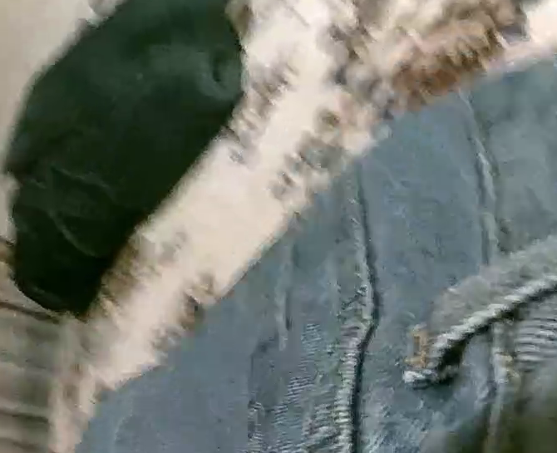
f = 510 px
Euclidean distance the spot at (102, 343) to the spot at (30, 183) (centimetres) = 52
the spot at (94, 339) distance to camera (centimetres) = 143
measured depth of the spot at (125, 36) (centimetres) = 129
the spot at (144, 237) distance from viewpoint (centimetres) = 130
